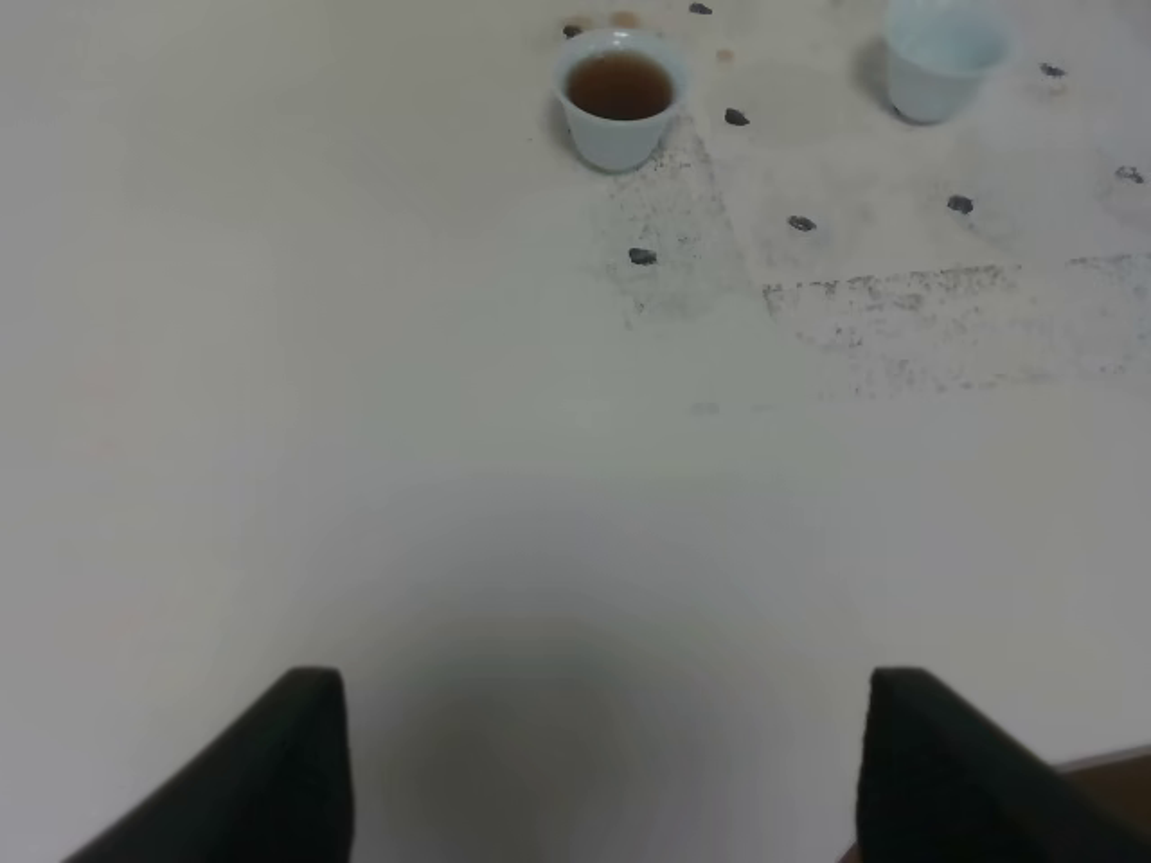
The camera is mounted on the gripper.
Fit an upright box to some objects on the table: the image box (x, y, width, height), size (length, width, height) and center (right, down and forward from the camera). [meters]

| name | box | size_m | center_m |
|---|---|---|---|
| white cup | [554, 29, 135, 144] | [0.052, 0.050, 0.039] | [0.017, -0.132, 0.457] |

